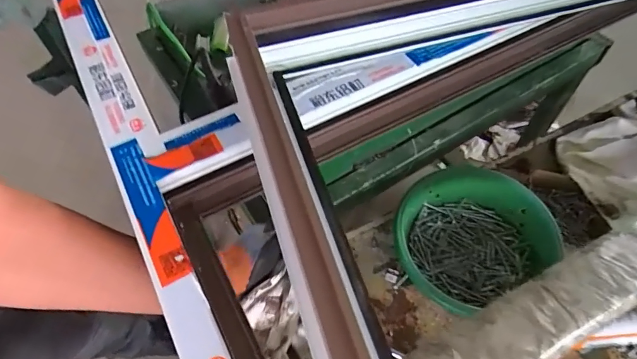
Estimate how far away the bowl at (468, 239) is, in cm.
59.3
